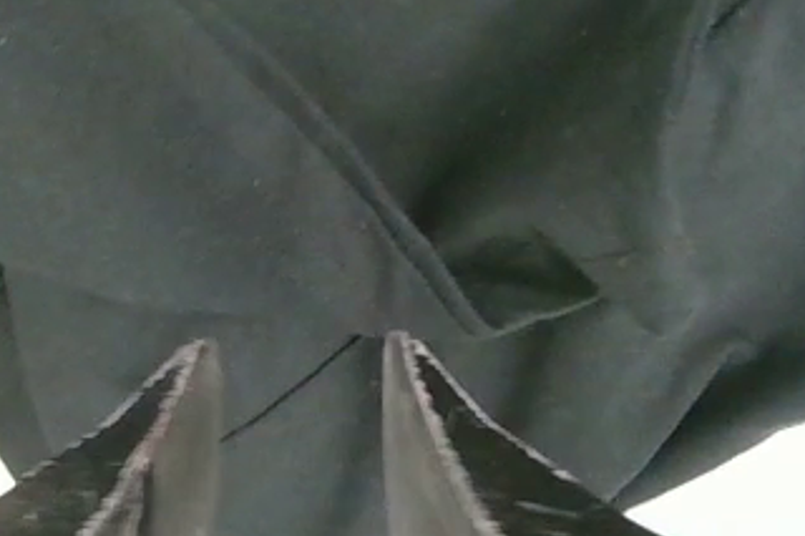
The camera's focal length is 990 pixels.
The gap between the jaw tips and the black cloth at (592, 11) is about 93 millimeters.
